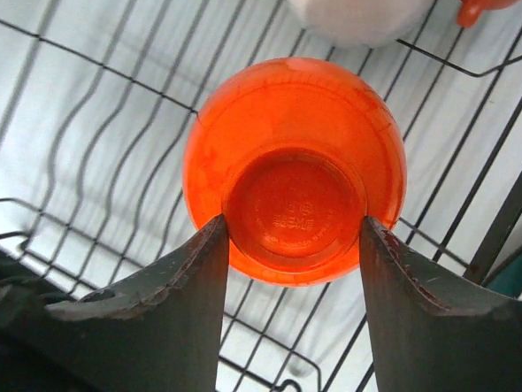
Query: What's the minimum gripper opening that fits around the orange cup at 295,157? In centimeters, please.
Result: About 7.9 cm.
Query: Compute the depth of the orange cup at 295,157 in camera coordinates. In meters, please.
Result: About 0.132 m.
